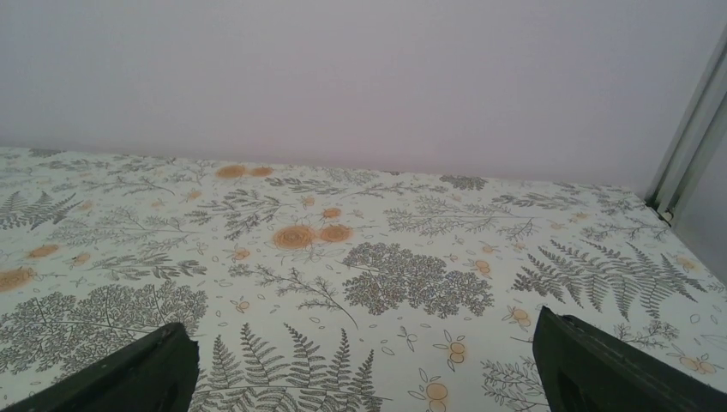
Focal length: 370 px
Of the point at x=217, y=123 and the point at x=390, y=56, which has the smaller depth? The point at x=390, y=56
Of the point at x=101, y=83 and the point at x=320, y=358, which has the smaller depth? The point at x=320, y=358
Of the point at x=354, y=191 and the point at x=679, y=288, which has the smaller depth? The point at x=679, y=288
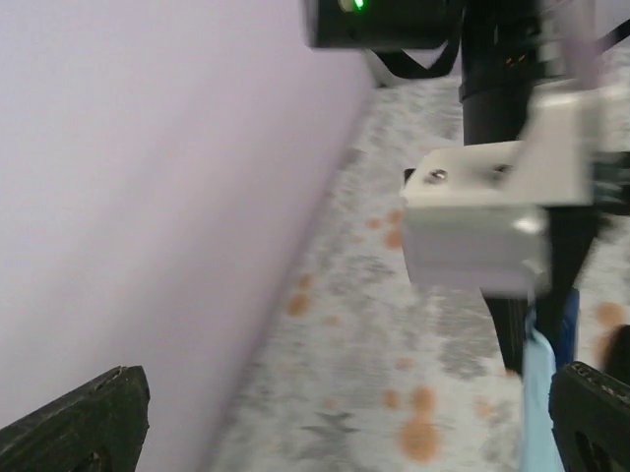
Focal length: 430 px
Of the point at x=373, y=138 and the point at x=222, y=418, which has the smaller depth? The point at x=222, y=418
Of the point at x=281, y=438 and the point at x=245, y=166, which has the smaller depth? The point at x=281, y=438
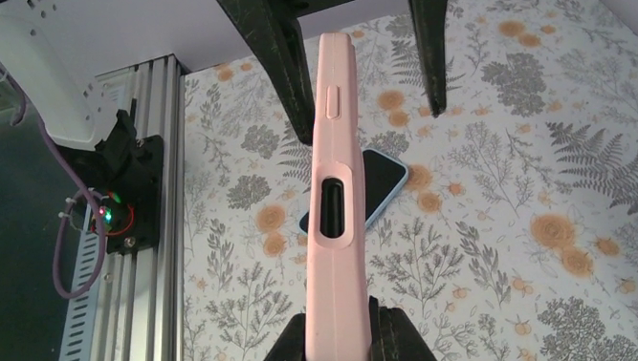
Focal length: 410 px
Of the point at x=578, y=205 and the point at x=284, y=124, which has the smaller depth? The point at x=578, y=205
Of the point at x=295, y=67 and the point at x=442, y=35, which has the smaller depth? The point at x=442, y=35
